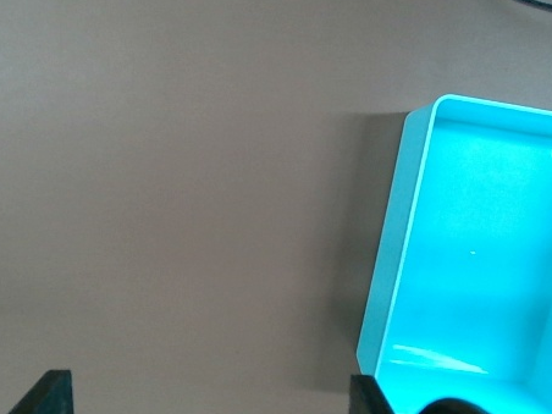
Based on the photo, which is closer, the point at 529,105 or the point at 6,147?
the point at 6,147

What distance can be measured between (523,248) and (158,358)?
45.2 centimetres

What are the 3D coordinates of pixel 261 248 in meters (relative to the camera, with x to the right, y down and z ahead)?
(-0.017, 0.048, 0.549)

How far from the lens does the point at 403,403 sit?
49.7 centimetres

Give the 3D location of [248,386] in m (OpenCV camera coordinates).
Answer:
(-0.034, 0.220, 0.574)

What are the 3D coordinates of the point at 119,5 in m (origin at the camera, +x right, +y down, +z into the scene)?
(-0.169, -0.217, 0.497)

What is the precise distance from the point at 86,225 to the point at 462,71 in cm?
45.7

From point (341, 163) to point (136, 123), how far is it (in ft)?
0.77

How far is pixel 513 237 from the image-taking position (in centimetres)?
56.7

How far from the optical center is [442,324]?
578 mm

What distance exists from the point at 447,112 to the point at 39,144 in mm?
444

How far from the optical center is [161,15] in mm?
502

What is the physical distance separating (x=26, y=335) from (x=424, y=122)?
1.661 ft

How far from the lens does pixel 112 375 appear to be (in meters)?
0.56

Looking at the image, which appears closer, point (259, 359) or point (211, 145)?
point (211, 145)

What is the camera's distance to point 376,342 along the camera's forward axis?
1.610 feet

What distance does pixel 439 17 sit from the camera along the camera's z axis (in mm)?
524

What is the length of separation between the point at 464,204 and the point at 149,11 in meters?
0.41

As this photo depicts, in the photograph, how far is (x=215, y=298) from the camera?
55.4cm

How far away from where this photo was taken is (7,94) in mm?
502

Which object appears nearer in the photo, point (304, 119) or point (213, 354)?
point (304, 119)
